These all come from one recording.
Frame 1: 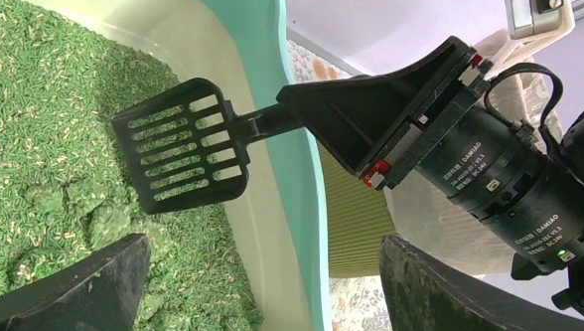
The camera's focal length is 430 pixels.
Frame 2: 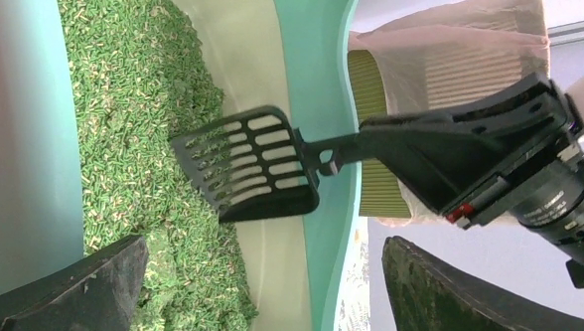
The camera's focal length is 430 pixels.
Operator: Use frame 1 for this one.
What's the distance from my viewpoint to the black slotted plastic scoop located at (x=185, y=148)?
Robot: Somewhere near 35.4 cm.
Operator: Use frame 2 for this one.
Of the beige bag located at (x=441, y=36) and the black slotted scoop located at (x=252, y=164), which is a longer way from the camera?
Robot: That would be the beige bag.
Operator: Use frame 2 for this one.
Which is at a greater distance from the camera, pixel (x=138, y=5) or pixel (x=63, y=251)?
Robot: Pixel (x=138, y=5) is farther.
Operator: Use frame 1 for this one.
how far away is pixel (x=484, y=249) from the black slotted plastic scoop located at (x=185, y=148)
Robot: Roughly 30.4 cm in a straight line.
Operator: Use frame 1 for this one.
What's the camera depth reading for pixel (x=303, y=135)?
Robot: Somewhere near 38.0 cm.
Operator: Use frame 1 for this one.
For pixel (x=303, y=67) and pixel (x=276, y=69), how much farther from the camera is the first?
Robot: Around 31.9 cm, I think.
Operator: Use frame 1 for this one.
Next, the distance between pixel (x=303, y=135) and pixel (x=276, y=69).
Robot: Close to 6.8 cm.
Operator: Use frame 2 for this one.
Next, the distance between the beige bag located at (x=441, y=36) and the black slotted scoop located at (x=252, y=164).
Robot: I'd say 22.7 cm.
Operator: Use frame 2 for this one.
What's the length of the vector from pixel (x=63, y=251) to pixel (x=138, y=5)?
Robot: About 28.8 cm apart.
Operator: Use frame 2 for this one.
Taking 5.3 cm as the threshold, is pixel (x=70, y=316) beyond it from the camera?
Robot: yes
